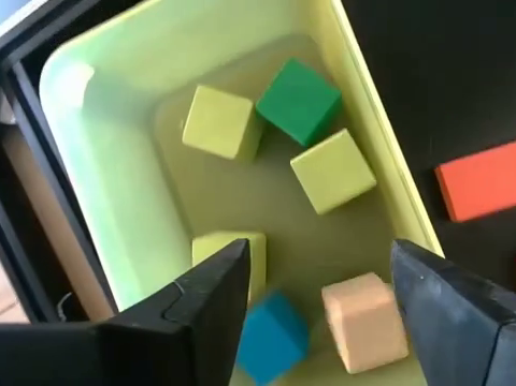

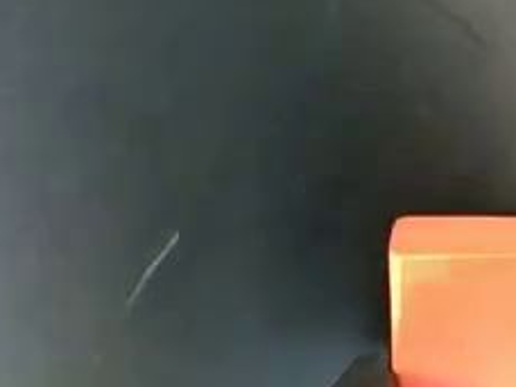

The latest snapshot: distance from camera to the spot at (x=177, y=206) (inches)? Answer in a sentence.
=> I'd say 5 inches.
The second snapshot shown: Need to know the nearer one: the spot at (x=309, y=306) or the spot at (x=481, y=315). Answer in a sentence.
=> The spot at (x=481, y=315) is in front.
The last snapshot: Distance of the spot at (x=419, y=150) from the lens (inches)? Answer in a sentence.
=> The spot at (x=419, y=150) sits about 4 inches away.
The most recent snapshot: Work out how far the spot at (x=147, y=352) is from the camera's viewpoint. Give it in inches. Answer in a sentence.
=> It's about 5 inches away.
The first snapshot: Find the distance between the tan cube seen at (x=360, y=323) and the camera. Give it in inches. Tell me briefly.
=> 6 inches.
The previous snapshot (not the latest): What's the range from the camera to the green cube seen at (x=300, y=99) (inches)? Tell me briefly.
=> 6 inches.
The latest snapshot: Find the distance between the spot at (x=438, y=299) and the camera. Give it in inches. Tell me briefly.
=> 3 inches from the camera.
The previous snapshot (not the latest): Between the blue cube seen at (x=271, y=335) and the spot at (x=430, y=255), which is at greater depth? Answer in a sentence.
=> The blue cube seen at (x=271, y=335) is further.
